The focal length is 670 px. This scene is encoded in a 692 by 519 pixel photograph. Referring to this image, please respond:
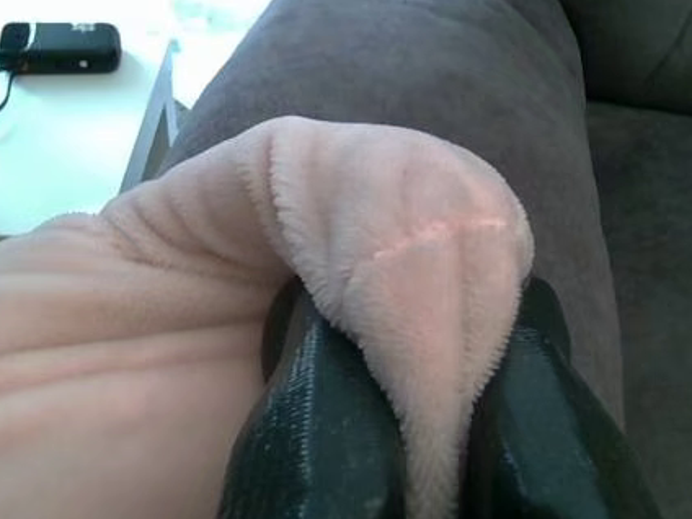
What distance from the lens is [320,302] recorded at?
68mm

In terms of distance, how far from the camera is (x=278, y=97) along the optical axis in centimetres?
33.4

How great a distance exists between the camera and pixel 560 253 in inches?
13.22

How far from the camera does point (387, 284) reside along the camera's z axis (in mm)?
64

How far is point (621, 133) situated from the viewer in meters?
0.606

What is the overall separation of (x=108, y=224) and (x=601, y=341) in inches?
10.91

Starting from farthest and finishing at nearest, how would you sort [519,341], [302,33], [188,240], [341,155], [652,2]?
[652,2]
[302,33]
[188,240]
[341,155]
[519,341]

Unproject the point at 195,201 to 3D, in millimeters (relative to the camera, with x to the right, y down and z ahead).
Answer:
(-25, -9, 107)

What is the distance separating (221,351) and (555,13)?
1.802ft

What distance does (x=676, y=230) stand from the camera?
0.497 meters

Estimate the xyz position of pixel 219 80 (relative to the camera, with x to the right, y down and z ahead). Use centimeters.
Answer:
(-7.1, -10.1, 36.9)

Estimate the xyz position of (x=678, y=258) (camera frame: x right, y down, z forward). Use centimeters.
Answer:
(24.3, -0.1, 47.5)

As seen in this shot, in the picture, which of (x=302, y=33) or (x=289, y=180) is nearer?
(x=289, y=180)

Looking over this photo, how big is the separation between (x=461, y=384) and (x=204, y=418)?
5.9 cm

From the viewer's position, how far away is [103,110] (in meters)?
0.678

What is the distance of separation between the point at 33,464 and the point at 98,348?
0.066 feet

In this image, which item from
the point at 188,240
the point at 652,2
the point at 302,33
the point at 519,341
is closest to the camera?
the point at 519,341

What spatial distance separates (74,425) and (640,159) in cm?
56.9

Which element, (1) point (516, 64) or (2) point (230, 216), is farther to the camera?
(1) point (516, 64)

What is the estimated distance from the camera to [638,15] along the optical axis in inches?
23.30

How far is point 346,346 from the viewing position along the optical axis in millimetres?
64

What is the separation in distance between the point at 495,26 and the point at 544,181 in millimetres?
151

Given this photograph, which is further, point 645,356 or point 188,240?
point 645,356
